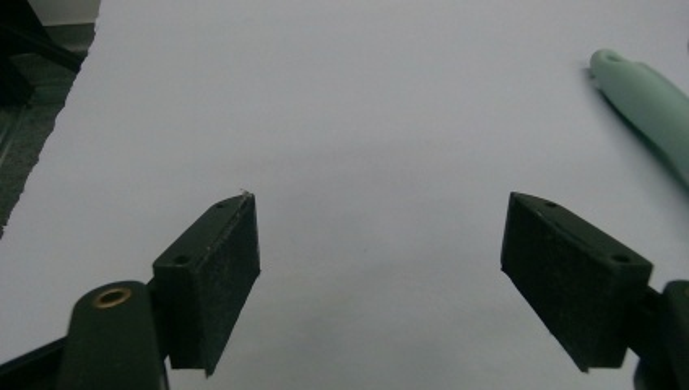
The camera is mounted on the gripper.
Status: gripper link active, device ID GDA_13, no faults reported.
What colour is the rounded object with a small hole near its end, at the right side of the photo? It is pale green.
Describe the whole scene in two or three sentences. Two dark gripper fingers reach in from the lower left and lower right over a plain, pale surface. A smooth, rounded object enters from the right edge of the view. Past the uneven left edge of the surface, a darker floor area can be seen.
How far away from the viewer does the pale green handle near x=645, y=101 sit in centimetres? Around 19.3 centimeters
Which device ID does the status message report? The device ID reported is GDA_13.
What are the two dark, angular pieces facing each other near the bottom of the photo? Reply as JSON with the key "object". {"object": "gripper fingers"}
